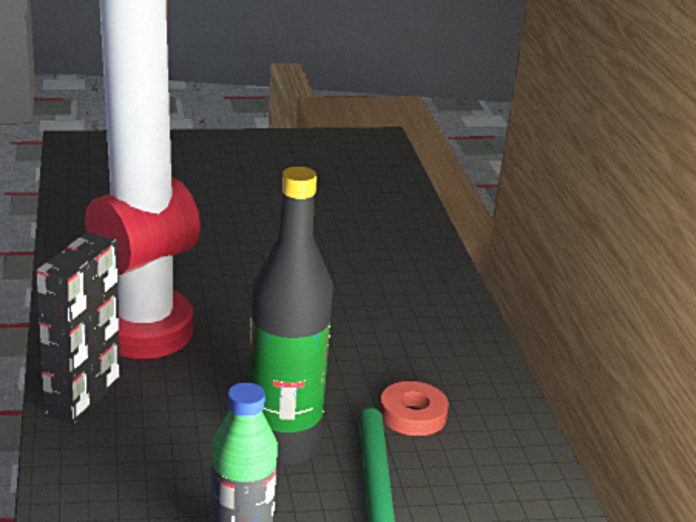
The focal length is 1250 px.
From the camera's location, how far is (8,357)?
2614mm

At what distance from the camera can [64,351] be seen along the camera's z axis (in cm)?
122.6

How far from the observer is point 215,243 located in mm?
1617

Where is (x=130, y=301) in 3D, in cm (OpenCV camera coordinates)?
(-23.9, 4.5, 136.5)

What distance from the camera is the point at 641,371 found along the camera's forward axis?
1559 mm

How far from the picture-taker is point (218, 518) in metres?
1.08

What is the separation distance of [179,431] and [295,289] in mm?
230

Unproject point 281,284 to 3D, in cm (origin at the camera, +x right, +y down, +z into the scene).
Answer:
(-6.1, 2.2, 114.7)

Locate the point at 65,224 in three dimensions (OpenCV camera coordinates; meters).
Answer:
(-0.371, -0.048, 1.630)

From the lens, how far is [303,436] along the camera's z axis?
48.40 inches

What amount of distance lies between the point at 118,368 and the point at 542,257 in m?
0.79

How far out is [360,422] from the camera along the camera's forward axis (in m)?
1.28

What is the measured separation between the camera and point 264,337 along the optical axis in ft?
3.85

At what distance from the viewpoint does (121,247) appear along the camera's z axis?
1.31 metres

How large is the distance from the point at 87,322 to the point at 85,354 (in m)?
0.04
